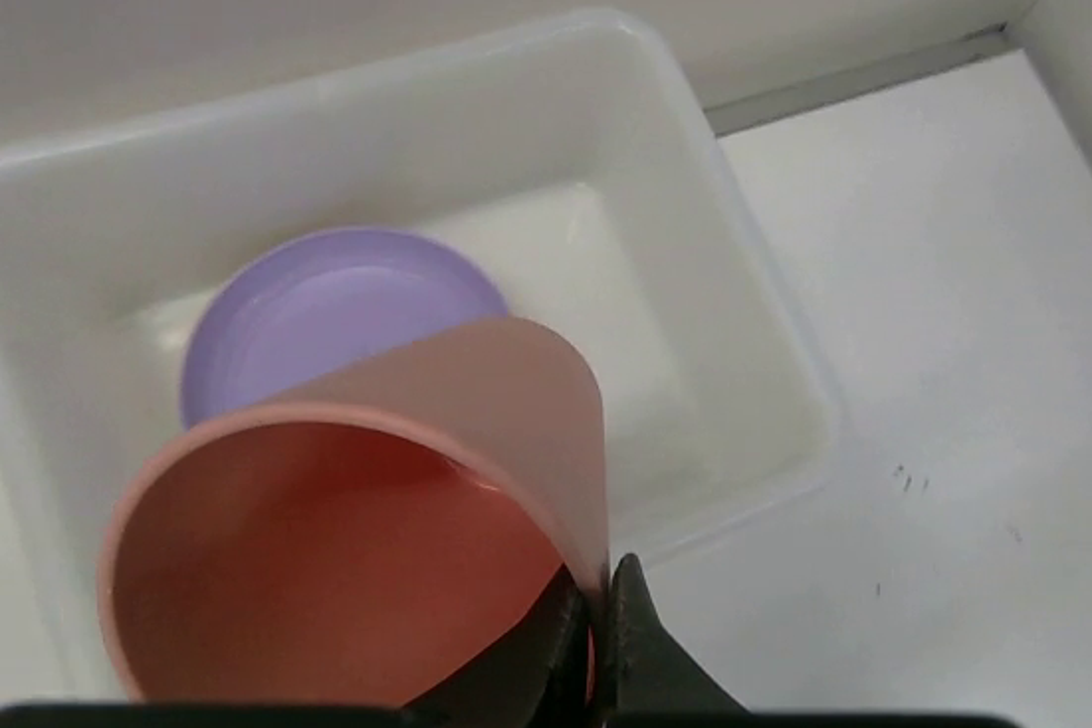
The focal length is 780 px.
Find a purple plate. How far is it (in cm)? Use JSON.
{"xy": [337, 298], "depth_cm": 48.5}
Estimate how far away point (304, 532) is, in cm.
19.7
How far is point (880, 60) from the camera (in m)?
0.642
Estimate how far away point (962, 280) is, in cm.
60.5
